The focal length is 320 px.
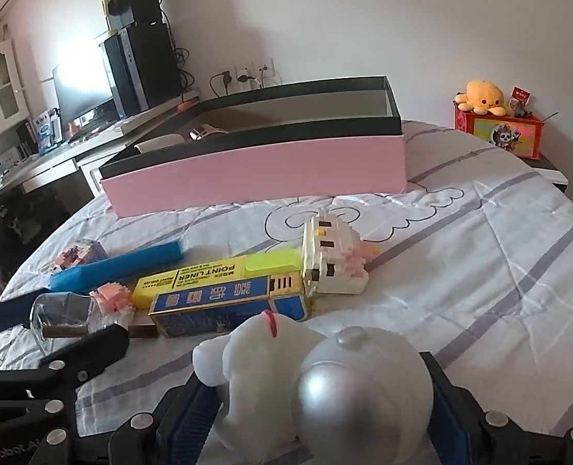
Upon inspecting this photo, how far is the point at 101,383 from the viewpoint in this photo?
130 millimetres

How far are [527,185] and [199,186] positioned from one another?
0.27 metres

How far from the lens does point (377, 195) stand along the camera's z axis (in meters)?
0.22

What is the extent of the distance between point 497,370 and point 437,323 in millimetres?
34

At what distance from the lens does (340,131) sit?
0.21 metres

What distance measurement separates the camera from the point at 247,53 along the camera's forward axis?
3.933 ft

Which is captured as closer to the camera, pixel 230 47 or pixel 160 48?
pixel 160 48

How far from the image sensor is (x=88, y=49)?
1.16m

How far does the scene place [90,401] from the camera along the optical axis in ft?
0.40

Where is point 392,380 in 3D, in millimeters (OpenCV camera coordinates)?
(26, 36, 70)

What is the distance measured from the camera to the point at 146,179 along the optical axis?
0.878 feet

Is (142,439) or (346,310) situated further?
(346,310)

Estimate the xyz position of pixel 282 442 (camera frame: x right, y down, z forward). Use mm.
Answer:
(-3, 68, 89)

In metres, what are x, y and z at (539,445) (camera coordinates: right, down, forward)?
(0.064, 0.052, 0.048)

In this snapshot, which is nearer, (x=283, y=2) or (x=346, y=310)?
(x=346, y=310)

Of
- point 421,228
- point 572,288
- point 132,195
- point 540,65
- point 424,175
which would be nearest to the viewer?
point 572,288

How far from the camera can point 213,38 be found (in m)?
1.19

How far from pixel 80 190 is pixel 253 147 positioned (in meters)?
2.27

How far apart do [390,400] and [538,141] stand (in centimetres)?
125.5

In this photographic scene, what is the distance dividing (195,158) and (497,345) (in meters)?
0.24

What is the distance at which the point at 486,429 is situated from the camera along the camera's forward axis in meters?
0.06

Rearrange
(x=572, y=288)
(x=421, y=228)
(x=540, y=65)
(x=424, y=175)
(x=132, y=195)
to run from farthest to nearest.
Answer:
(x=540, y=65)
(x=132, y=195)
(x=424, y=175)
(x=421, y=228)
(x=572, y=288)

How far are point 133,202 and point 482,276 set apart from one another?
0.29m
